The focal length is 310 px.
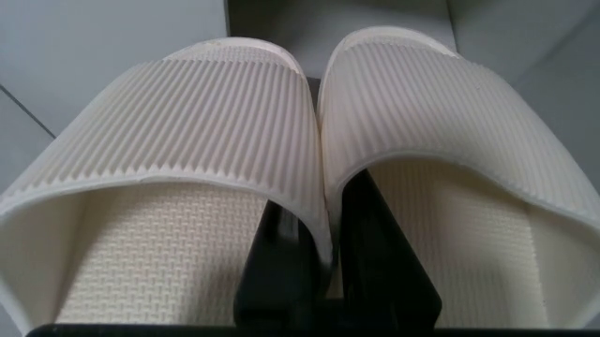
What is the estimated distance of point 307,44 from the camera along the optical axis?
382mm

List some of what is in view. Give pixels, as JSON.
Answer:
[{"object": "white slippers", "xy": [215, 131]}]

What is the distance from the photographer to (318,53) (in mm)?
386
